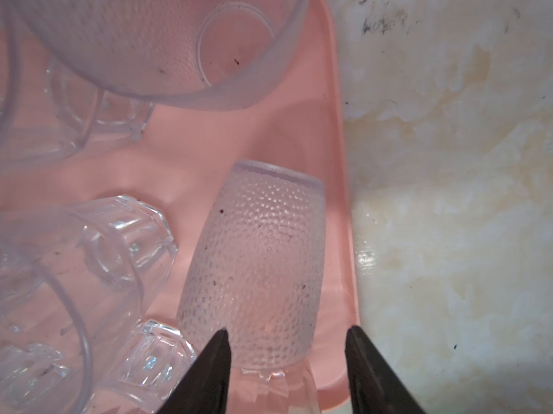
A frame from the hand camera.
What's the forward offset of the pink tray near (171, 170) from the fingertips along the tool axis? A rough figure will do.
roughly 9 cm

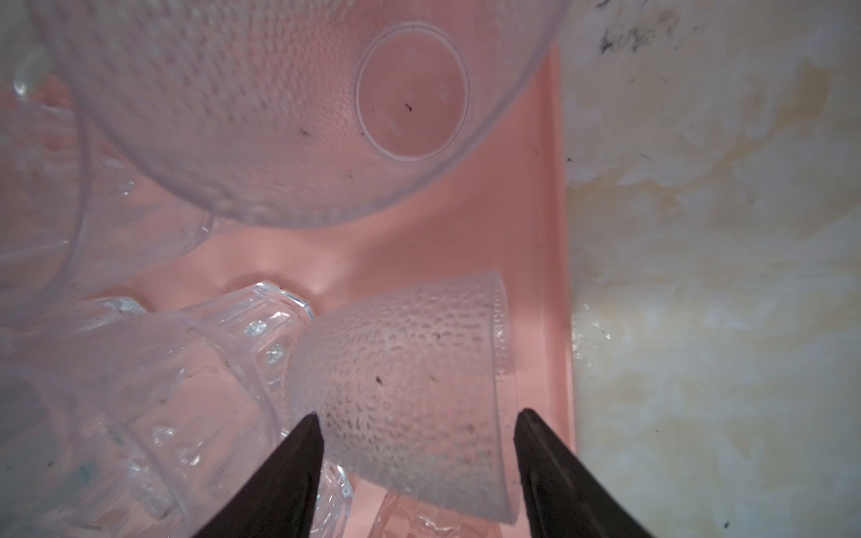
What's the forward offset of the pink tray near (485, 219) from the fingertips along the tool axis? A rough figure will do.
roughly 6 cm

